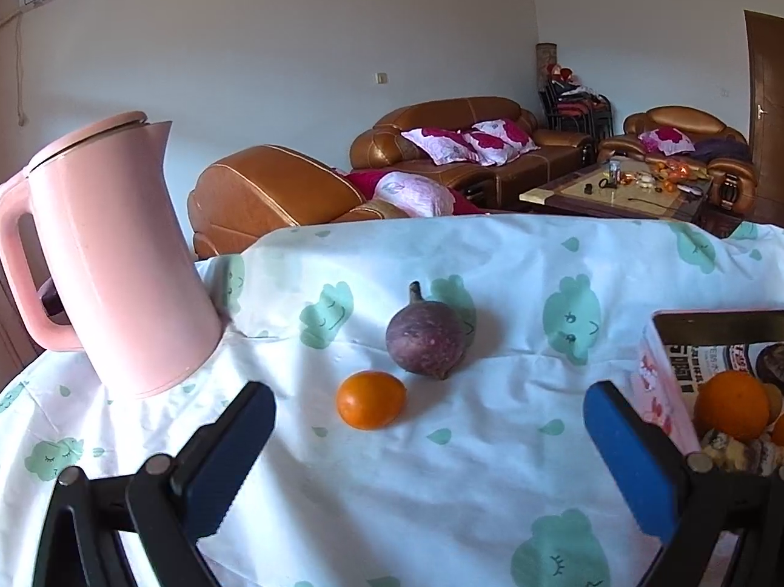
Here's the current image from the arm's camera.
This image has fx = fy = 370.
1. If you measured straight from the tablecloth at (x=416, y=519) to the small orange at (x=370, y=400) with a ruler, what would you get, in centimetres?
It comes to 7.1 centimetres.
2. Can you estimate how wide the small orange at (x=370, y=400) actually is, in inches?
1.6 inches, roughly.
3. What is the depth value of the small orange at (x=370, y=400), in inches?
That's 7.6 inches.
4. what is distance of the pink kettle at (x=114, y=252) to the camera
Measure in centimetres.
19.7 centimetres, roughly.
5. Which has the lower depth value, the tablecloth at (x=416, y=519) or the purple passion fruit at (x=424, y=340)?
That would be the tablecloth.
